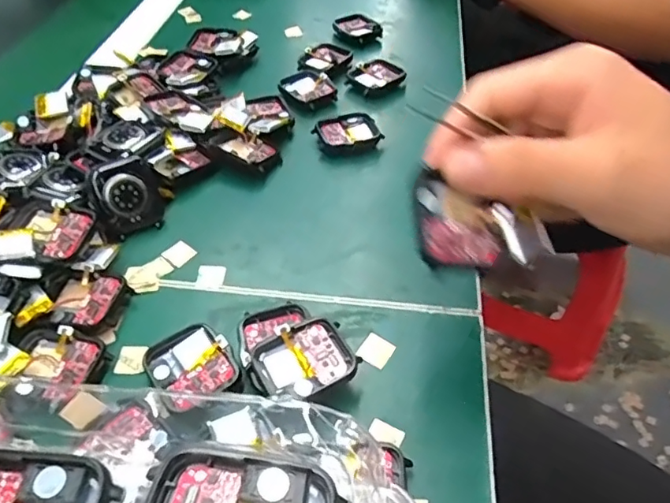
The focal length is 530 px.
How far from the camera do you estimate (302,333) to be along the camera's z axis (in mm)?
255

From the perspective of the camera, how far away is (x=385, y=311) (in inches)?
11.22

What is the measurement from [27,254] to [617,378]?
108.7 centimetres

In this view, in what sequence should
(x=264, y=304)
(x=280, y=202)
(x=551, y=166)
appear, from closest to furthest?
(x=551, y=166), (x=264, y=304), (x=280, y=202)

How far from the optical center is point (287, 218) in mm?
344

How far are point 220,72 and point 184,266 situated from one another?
205mm

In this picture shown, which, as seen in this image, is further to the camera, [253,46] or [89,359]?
[253,46]

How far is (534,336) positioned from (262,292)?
82.0 cm

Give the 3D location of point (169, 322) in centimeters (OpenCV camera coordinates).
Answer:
(-8.8, 3.8, 28.4)

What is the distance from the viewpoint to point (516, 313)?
0.977 metres

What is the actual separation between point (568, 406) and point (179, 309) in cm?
93.3

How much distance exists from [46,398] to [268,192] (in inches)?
7.02

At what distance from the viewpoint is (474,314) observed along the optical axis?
0.931 ft

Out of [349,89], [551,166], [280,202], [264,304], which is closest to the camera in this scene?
[551,166]

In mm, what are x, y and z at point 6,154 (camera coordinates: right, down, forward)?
(-209, -62, 339)

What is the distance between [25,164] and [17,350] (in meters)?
0.139

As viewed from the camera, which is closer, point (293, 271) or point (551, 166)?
point (551, 166)

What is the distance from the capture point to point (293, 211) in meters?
0.349

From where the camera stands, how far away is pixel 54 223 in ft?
0.980

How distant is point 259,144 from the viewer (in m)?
0.378

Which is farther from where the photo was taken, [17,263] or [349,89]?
[349,89]

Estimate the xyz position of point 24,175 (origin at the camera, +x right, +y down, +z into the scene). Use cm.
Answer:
(-19.4, -4.8, 33.2)

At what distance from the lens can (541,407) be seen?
506mm
